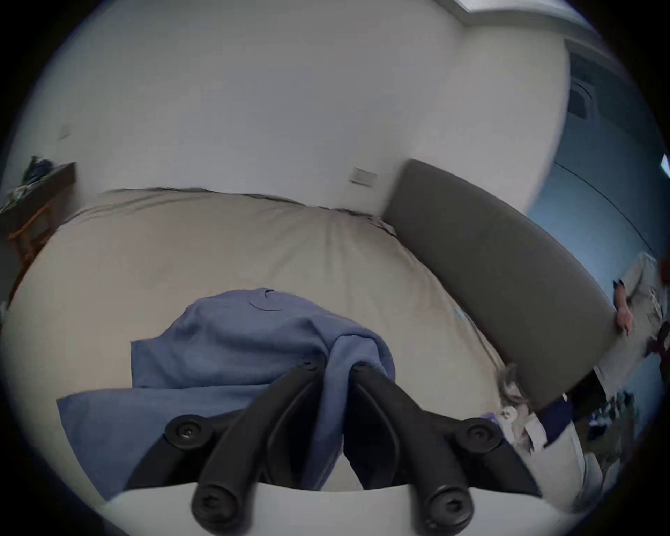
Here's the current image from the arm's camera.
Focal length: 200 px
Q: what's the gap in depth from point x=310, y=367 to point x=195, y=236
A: Depth-wise, point x=195, y=236 exceeds point x=310, y=367 by 502 millimeters.
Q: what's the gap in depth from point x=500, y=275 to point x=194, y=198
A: Depth-wise, point x=194, y=198 exceeds point x=500, y=275 by 181 millimeters.
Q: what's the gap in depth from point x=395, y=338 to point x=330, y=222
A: Depth-wise, point x=330, y=222 exceeds point x=395, y=338 by 507 millimeters.
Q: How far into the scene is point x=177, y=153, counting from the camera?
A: The distance between the lens and point x=177, y=153 is 697 millimeters.
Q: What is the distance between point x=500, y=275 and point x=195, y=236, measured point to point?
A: distance from point x=500, y=275 to point x=195, y=236 is roughly 1185 millimeters
